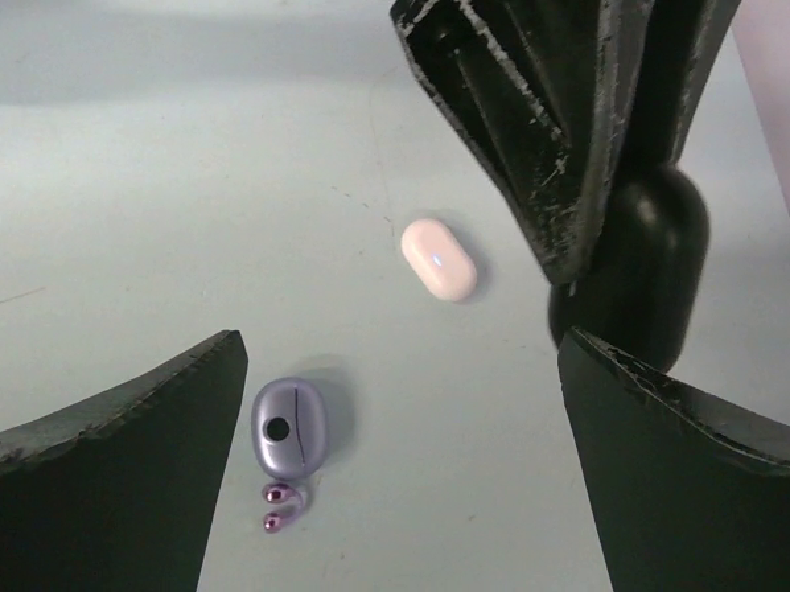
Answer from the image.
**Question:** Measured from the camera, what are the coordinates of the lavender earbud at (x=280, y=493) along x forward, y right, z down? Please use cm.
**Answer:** (35.6, -7.7, 13.6)

